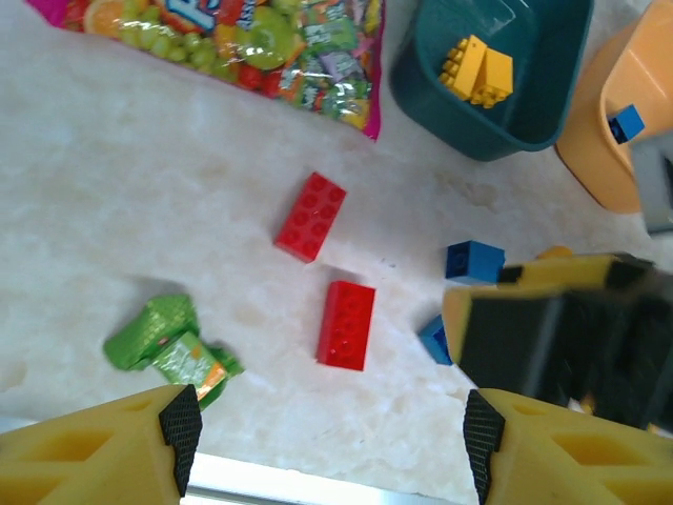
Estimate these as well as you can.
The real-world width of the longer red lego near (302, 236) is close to 3 cm.
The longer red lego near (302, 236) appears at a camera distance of 31 cm.
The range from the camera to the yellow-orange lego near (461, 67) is 37 cm.
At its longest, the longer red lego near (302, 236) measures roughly 6 cm.
